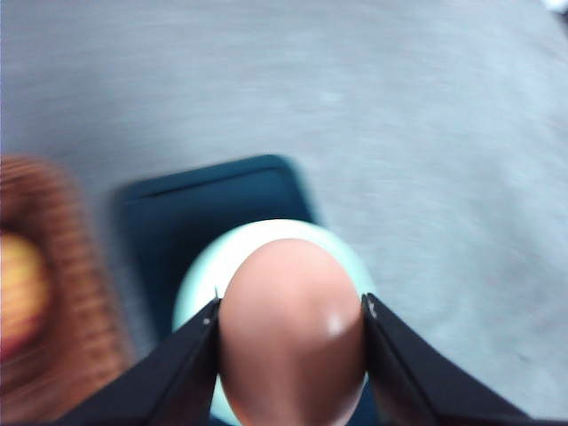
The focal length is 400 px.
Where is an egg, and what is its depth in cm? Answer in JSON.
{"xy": [293, 345], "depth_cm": 10.1}
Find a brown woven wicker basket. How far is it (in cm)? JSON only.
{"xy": [82, 351], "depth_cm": 22.0}
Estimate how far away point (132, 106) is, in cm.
34.9
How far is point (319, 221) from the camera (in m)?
0.384
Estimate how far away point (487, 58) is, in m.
0.603
